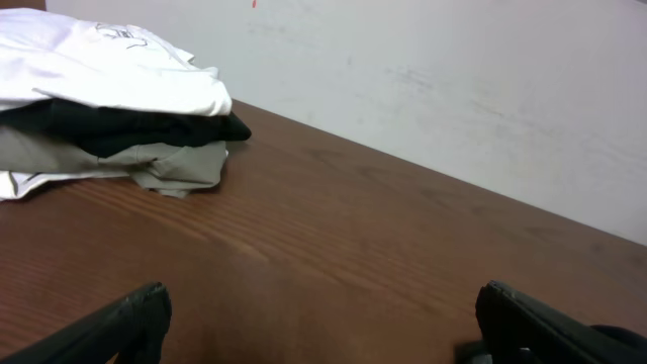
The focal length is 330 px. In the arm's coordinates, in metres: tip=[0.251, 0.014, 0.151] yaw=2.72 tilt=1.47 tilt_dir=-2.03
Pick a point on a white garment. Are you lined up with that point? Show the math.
White garment: pixel (97, 65)
Where the gripper would land, going straight down: below the image
Offset right in the image ≈ -0.200 m
Offset up in the image ≈ 0.243 m
Image right, in the arm's axes = (cos(yaw), sin(yaw)) = (cos(2.72), sin(2.72)) = (-0.912, 0.409)
Image up, in the arm's axes = (-sin(yaw), cos(yaw)) = (-0.409, -0.912)
Move = offset right × image right + offset up × image up = -0.200 × (-0.912, 0.409) + 0.243 × (-0.409, -0.912) = (0.083, -0.303) m
Target = tip + move = (0.251, 0.014) + (0.083, -0.303) = (0.334, -0.289) m
Distance to move = √(0.083² + (-0.303)²) = 0.314 m
Lined up (within 0.02 m)? 0.314 ≥ 0.02, so no
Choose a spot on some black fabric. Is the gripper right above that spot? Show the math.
Black fabric: pixel (104, 129)
Where the gripper would land, going straight down: below the image
Offset right in the image ≈ -0.170 m
Offset up in the image ≈ 0.199 m
Image right, in the arm's axes = (cos(yaw), sin(yaw)) = (cos(2.72), sin(2.72)) = (-0.912, 0.409)
Image up, in the arm's axes = (-sin(yaw), cos(yaw)) = (-0.409, -0.912)
Move = offset right × image right + offset up × image up = -0.170 × (-0.912, 0.409) + 0.199 × (-0.409, -0.912) = (0.074, -0.251) m
Target = tip + move = (0.251, 0.014) + (0.074, -0.251) = (0.325, -0.237) m
Distance to move = √(0.074² + (-0.251)²) = 0.262 m
Lined up (within 0.02 m)? 0.262 ≥ 0.02, so no
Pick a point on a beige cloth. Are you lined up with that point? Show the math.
Beige cloth: pixel (172, 170)
Where the gripper would land, going straight down: below the image
Offset right in the image ≈ -0.115 m
Offset up in the image ≈ 0.216 m
Image right, in the arm's axes = (cos(yaw), sin(yaw)) = (cos(2.72), sin(2.72)) = (-0.912, 0.409)
Image up, in the arm's axes = (-sin(yaw), cos(yaw)) = (-0.409, -0.912)
Move = offset right × image right + offset up × image up = -0.115 × (-0.912, 0.409) + 0.216 × (-0.409, -0.912) = (0.017, -0.244) m
Target = tip + move = (0.251, 0.014) + (0.017, -0.244) = (0.268, -0.230) m
Distance to move = √(0.017² + (-0.244)²) = 0.245 m
Lined up (within 0.02 m)? 0.245 ≥ 0.02, so no
